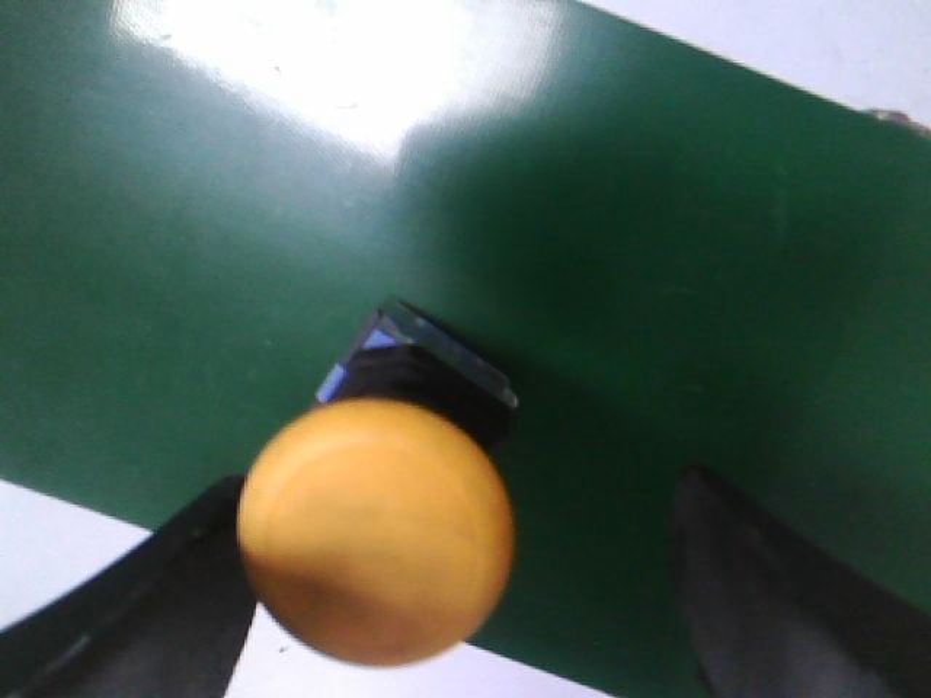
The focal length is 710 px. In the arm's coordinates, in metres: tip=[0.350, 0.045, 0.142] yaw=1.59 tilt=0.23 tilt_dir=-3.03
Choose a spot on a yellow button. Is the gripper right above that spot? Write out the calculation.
Yellow button: pixel (376, 524)
Where the gripper would land: (479, 528)
Offset right in the picture ≈ -0.013 m
Offset up in the picture ≈ 0.011 m
Picture right, in the arm's axes = (cos(yaw), sin(yaw)) = (cos(1.59), sin(1.59)) = (-0.019, 1.000)
Picture up, in the arm's axes = (-sin(yaw), cos(yaw)) = (-1.000, -0.019)
Move = offset right × picture right + offset up × picture up = -0.013 × (-0.019, 1.000) + 0.011 × (-1.000, -0.019) = (-0.011, -0.013) m
Goal = tip + move = (0.350, 0.045) + (-0.011, -0.013) = (0.339, 0.032) m
Distance to move = √((-0.011)² + (-0.013)²) = 0.017 m
Lined up (within 0.02 m)? 0.017 < 0.02, so yes
